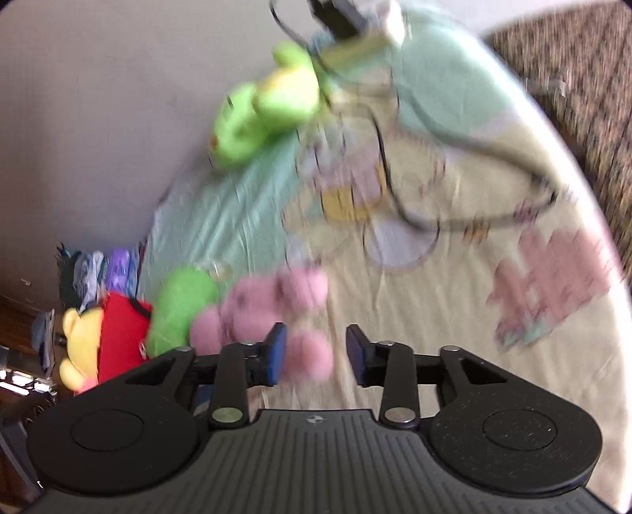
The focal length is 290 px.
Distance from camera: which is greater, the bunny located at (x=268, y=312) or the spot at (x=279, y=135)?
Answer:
That's the spot at (x=279, y=135).
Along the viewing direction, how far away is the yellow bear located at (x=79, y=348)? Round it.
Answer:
It's roughly 10 inches from the lens.
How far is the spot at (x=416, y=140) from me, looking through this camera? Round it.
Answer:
Roughly 9 inches.
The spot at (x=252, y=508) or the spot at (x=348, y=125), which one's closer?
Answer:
That would be the spot at (x=252, y=508).
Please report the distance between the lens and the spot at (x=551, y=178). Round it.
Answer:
That's 6 inches.
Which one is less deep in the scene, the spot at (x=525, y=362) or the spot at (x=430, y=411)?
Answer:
The spot at (x=525, y=362) is closer to the camera.
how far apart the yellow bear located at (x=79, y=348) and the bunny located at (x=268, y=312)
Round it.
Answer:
About 9 inches.
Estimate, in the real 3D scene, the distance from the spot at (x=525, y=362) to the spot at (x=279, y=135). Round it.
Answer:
That's roughly 15 inches.
